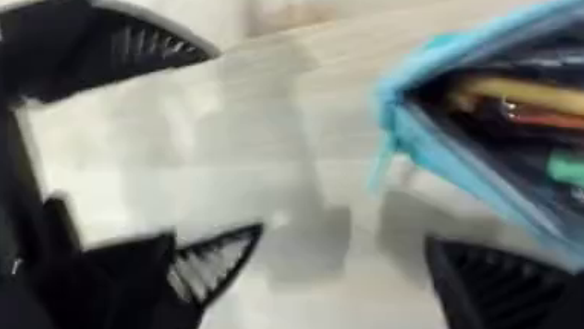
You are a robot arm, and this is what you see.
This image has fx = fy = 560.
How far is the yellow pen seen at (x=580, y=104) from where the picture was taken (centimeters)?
25.5 centimeters

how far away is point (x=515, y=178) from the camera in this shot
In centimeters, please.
26.4 centimeters

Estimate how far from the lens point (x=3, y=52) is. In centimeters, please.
26.5 centimeters

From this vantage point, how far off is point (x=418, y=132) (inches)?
10.2 inches

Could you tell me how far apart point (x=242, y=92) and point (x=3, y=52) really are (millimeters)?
182 millimeters

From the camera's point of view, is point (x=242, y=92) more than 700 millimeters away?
No

